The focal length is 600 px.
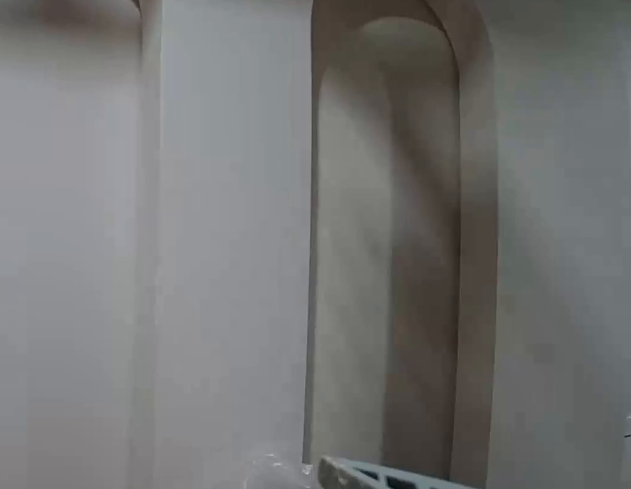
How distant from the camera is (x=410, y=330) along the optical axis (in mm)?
2346

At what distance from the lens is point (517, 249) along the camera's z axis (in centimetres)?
237.9

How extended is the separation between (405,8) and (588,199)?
1055mm

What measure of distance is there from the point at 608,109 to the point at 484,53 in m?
0.72

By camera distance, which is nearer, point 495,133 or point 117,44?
point 117,44

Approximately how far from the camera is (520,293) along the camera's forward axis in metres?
2.38

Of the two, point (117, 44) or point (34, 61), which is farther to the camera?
point (117, 44)

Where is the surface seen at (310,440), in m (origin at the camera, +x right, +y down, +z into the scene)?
(0.008, 0.681, 2.087)

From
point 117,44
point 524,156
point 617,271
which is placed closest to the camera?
point 117,44

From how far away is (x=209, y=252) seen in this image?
1.72 m

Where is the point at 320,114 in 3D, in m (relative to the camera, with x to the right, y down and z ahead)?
(0.033, -0.457, 2.179)

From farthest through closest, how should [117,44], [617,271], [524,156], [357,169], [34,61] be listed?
[617,271]
[524,156]
[357,169]
[117,44]
[34,61]

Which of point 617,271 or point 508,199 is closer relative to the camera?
point 508,199

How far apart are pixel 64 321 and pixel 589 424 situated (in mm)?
2153

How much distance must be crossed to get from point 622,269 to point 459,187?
851mm

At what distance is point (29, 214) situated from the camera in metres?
1.60

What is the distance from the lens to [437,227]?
2439 mm

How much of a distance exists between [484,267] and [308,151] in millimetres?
870

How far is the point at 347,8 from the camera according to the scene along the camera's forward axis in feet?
7.45

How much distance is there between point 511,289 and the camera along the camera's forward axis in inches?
92.64

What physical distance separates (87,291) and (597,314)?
2057 mm

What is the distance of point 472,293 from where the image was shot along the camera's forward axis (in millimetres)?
2404

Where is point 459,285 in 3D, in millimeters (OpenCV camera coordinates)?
(562, 155, 2463)
